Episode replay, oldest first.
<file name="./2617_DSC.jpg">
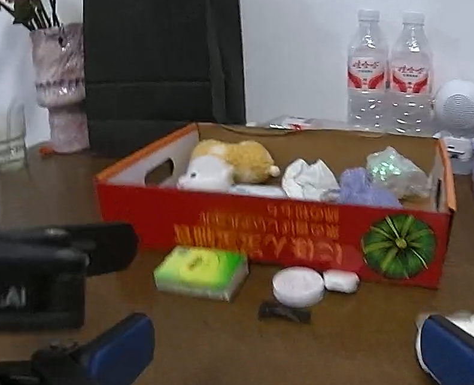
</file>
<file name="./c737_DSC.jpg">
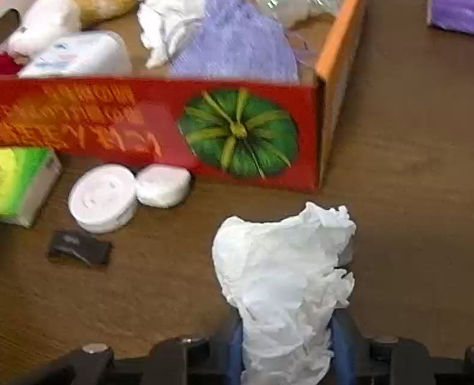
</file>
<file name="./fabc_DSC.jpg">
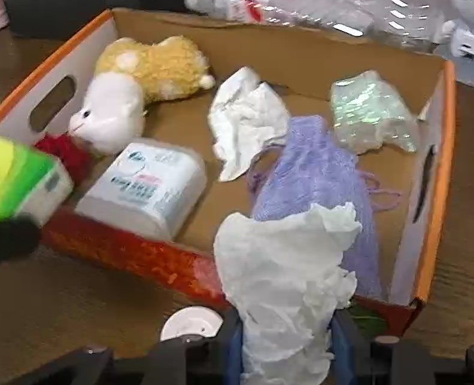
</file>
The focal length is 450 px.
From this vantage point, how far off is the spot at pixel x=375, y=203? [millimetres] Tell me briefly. Approximately 309 mm.
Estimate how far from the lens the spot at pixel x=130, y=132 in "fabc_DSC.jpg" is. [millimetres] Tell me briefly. Roughly 347 mm from the viewpoint.
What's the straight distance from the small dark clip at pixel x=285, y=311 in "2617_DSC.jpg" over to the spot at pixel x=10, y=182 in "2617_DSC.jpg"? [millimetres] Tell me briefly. Straight line: 553 mm.
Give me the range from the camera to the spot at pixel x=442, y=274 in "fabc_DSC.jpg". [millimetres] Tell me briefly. 273 mm from the camera.
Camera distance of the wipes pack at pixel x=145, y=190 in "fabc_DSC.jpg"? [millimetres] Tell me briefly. Close to 281 mm.
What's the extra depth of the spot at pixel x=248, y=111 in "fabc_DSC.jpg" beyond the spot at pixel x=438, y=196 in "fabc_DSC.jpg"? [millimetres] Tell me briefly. I'd say 120 mm.
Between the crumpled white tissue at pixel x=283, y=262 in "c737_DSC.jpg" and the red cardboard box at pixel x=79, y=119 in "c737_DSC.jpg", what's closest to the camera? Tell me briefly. The crumpled white tissue is closest.
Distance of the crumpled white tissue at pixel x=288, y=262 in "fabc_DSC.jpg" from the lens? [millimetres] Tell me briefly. Approximately 133 mm.
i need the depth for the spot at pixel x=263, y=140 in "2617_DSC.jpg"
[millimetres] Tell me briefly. 578 mm or so.
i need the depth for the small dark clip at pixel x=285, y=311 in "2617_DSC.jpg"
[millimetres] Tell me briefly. Maybe 319 mm.
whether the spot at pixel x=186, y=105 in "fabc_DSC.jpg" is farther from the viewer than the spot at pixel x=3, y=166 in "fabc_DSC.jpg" Yes.
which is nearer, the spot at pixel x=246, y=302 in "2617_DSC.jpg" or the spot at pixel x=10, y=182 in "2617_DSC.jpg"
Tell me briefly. The spot at pixel x=246, y=302 in "2617_DSC.jpg", it seems.
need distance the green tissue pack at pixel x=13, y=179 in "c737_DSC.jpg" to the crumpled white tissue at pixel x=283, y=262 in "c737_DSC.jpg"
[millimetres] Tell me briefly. 187 mm or so.
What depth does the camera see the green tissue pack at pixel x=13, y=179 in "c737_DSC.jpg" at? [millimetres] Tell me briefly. Close to 243 mm.
